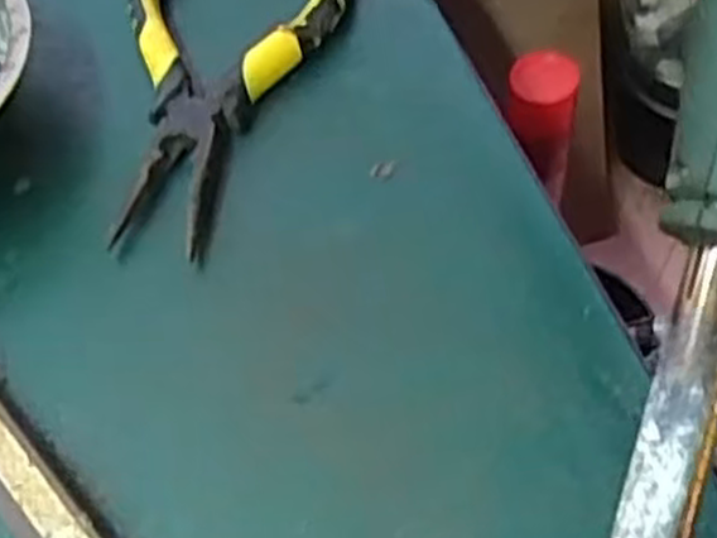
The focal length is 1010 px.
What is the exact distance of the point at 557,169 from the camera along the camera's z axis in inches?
39.42

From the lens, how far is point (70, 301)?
33.7cm

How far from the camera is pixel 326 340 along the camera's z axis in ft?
1.06

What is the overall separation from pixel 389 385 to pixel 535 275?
6.1cm

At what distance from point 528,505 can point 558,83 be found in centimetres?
66.2

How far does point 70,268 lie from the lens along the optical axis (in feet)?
1.13

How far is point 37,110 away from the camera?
384mm

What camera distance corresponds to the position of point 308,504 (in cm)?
29.1

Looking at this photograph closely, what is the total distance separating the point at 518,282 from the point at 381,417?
65 millimetres

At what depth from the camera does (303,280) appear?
33.7cm

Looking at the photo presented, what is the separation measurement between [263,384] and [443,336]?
6.0 centimetres

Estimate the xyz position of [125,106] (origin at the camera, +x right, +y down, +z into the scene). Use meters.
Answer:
(-0.086, -0.059, 0.376)

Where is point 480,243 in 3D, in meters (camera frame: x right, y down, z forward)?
(0.041, -0.008, 0.340)

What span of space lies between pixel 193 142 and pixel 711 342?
208 millimetres

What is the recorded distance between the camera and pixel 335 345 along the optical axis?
321mm

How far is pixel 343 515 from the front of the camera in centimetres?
28.8

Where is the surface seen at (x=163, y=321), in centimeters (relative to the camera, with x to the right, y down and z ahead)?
(-6.4, 1.7, 32.8)
